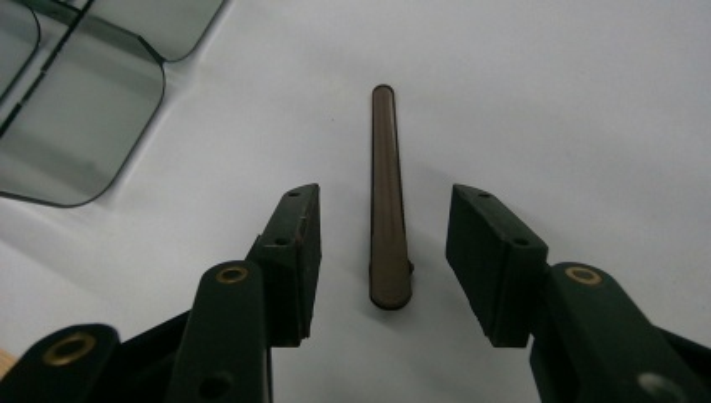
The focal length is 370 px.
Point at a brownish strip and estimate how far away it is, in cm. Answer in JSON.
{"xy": [391, 289], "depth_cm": 12.1}
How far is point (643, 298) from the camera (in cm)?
11.9
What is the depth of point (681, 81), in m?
0.133
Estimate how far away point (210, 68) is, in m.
0.142
